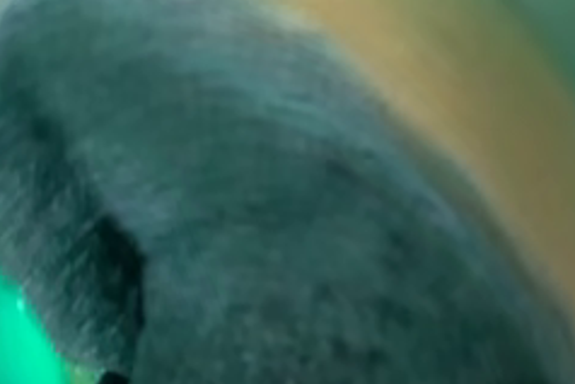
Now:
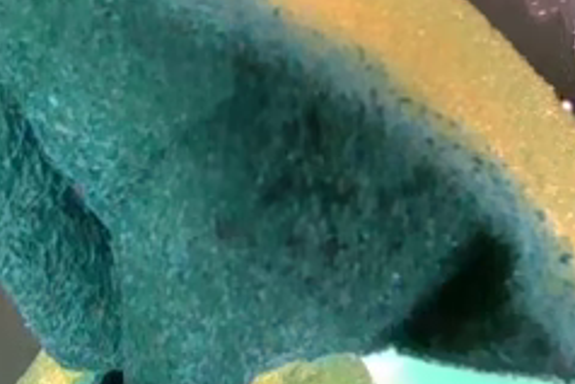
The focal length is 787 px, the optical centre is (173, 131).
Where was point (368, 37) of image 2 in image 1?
moved
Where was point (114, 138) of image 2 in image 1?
moved
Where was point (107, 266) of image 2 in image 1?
moved
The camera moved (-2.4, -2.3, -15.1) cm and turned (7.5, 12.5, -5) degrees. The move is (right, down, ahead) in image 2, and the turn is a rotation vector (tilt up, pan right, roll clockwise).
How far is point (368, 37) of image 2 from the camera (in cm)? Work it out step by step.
Same point in image 1: it moved, so can't triangulate
Depth by eye ≈ 8.2 cm
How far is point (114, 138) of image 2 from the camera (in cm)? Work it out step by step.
Same point in image 1: it moved, so can't triangulate
Depth by eye ≈ 8.1 cm
